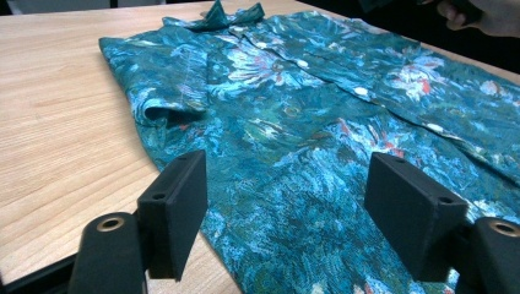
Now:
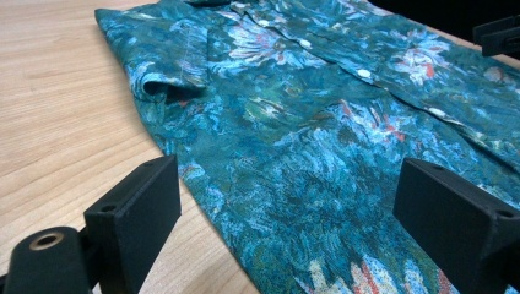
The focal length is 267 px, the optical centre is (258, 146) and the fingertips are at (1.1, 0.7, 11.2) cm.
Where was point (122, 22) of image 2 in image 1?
[124, 50]
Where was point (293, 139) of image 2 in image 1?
[293, 159]
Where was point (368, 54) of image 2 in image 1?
[364, 72]
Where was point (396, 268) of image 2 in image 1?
[400, 290]
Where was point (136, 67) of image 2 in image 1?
[138, 94]
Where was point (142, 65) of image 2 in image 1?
[144, 91]
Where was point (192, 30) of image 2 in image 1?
[192, 55]
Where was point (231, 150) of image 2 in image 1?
[231, 172]
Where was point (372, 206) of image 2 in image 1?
[373, 225]
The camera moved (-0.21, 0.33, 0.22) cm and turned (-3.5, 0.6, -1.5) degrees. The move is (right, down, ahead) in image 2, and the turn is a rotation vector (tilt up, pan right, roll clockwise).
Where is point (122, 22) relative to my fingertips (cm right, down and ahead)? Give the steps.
In image 1: (124, 50)
Lens distortion: small
With the camera's turn undone = (124, 50) rotated by (3.5, -0.6, 1.5) degrees = (120, 27)
Parallax in y = 27 - 22 = 5 px, too small to triangulate
Depth by eye ≈ 23.9 cm
Right of the camera ≈ -12.4 cm
Down from the camera ≈ -11.3 cm
Offset = (right, down, depth) - fingertips = (-12.4, -11.3, 23.9) - (1.1, 0.7, 11.2) = (-13.5, -12.0, 12.7) cm
Would closing now pinch that exact spot? no
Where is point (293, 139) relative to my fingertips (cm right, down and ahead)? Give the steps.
In image 1: (293, 159)
Lens distortion: small
With the camera's turn undone = (293, 159) rotated by (3.5, -0.6, 1.5) degrees = (290, 144)
Parallax in y = 144 - 139 = 5 px, too small to triangulate
Depth by eye ≈ 17.8 cm
Right of the camera = (x - centre x) * depth / focal length = (293 - 258) * 17.8 / 267 = 2.3 cm
Down from the camera = (y - centre y) * depth / focal length = (139 - 146) * 17.8 / 267 = -0.5 cm
Offset = (right, down, depth) - fingertips = (2.3, -0.5, 17.8) - (1.1, 0.7, 11.2) = (1.2, -1.2, 6.6) cm
Would closing now pinch that exact spot? no
